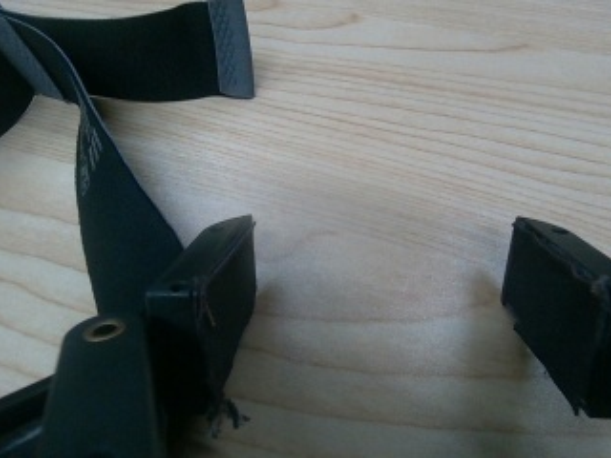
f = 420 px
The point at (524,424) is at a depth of 93 mm.
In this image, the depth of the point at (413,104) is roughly 142 mm.
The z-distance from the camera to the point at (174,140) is 140 mm.
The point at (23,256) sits 122 mm from the camera.
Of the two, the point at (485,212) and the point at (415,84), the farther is the point at (415,84).
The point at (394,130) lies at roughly 137 mm from the camera.
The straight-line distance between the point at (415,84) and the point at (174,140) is 86 mm.
